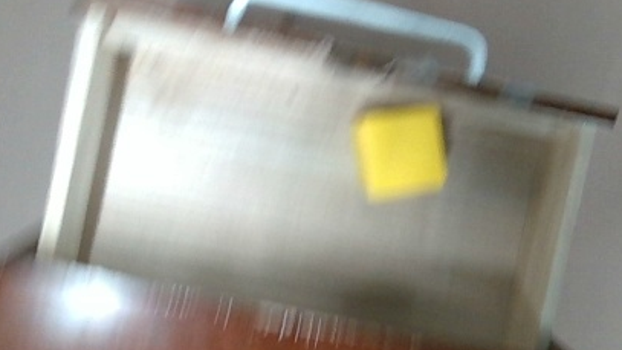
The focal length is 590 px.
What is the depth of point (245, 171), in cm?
40.0
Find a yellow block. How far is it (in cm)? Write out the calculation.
Pixel: (398, 138)
Edge pixels: (395, 107), (407, 195)
Span in pixels = √((407 − 395)² + (195 − 107)²) = 89 px
Real span ≈ 6.1 cm
Distance from the camera = focal length × real span / span in pixels = 590 × 6.1 / 89 = 40.4 cm
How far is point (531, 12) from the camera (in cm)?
53.4
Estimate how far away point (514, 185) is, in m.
0.42
